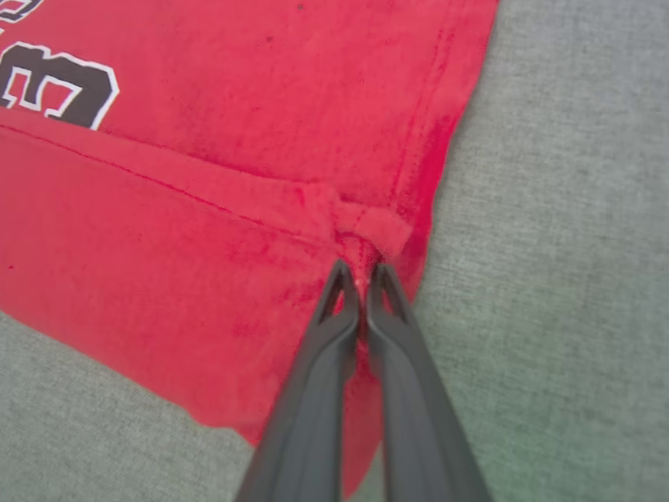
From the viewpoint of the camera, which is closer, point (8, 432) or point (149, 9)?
point (8, 432)

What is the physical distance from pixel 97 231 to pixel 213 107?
0.064 m

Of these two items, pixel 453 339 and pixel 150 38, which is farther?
pixel 150 38

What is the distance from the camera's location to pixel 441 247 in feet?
0.379

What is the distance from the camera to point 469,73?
0.125 meters

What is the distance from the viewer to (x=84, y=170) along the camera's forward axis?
6.03 inches

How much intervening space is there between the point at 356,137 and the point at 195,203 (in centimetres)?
6.2

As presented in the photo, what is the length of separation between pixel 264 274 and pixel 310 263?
0.016 metres

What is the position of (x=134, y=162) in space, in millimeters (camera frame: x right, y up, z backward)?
(-76, 34, -147)

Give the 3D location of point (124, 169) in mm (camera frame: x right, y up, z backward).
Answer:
(-80, 32, -148)

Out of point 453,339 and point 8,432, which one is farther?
point 8,432

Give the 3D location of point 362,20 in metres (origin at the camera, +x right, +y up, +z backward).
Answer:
(0.010, 0.087, -0.140)

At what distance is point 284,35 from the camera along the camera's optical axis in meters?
0.147

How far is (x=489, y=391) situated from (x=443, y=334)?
0.020 meters

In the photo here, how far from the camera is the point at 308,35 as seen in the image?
144 mm

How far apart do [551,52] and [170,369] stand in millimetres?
169

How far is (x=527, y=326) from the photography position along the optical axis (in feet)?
0.346

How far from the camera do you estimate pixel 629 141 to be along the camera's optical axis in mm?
111

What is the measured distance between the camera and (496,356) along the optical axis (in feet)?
0.348

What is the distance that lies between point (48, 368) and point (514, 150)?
18.2 cm

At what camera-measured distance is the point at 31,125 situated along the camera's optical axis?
16.6 cm

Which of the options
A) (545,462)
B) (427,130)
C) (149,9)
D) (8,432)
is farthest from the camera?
(149,9)

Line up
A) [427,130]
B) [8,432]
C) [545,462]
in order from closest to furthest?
[545,462] < [427,130] < [8,432]
